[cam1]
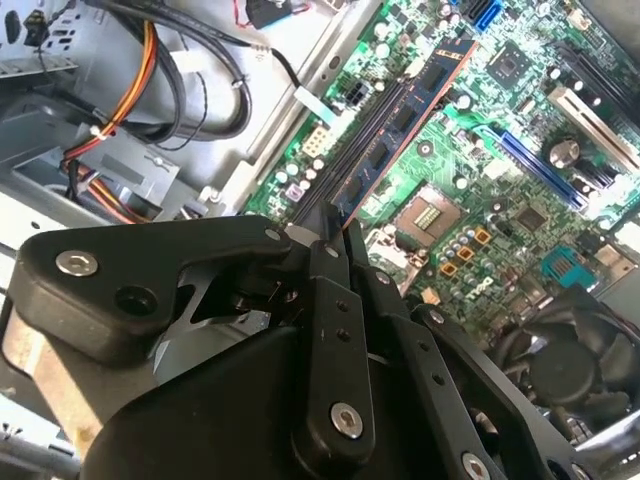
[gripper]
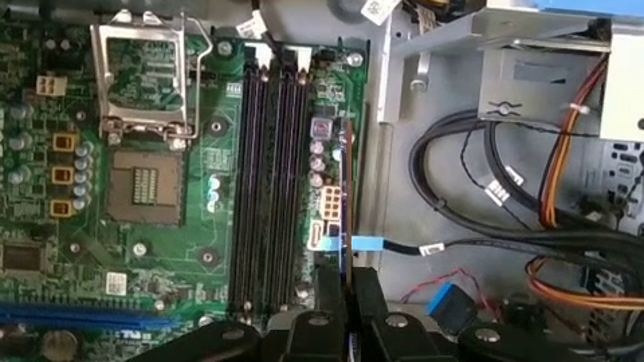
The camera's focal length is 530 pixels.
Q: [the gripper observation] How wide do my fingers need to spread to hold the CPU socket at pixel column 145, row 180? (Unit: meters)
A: ~0.040 m
